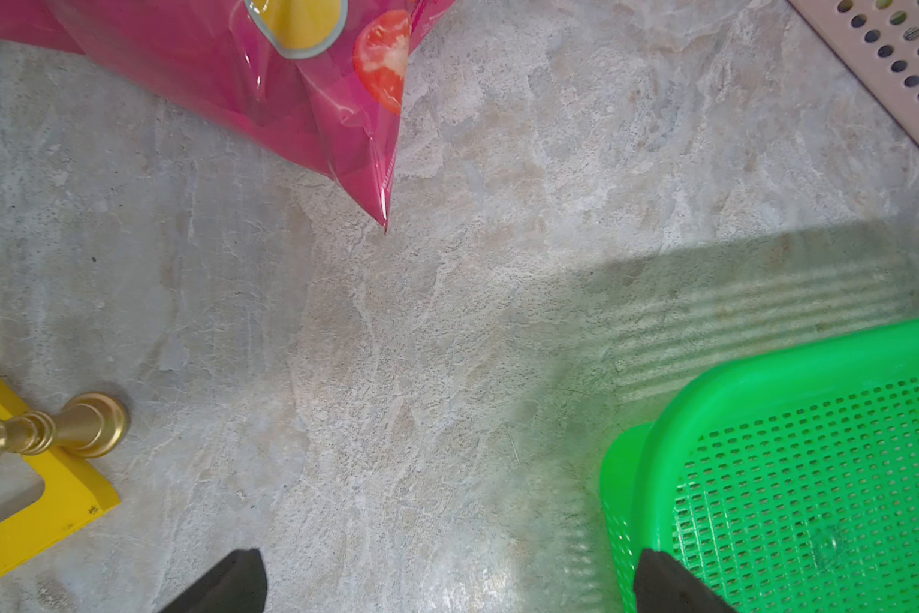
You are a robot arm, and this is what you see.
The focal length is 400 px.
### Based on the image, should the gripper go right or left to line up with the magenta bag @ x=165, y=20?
Left

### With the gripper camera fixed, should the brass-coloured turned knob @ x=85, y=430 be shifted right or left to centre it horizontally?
Right

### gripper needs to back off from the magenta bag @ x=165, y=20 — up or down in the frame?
Down

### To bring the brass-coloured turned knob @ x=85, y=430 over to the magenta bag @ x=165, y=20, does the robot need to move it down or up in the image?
Up

